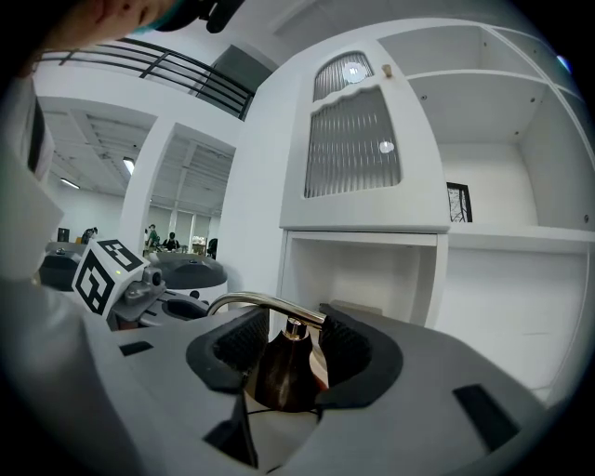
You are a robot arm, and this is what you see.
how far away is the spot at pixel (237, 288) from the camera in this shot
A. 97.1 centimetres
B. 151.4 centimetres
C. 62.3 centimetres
A
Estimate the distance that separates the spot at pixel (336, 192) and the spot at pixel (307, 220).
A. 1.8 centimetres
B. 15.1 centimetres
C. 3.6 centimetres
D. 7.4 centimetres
D
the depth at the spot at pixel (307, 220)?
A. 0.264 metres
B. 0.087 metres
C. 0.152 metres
A
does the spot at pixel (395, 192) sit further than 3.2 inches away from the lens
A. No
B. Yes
B
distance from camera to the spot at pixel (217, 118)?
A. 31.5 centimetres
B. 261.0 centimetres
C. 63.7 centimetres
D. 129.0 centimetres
D
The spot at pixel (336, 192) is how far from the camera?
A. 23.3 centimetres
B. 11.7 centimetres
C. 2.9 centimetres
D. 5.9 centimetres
A
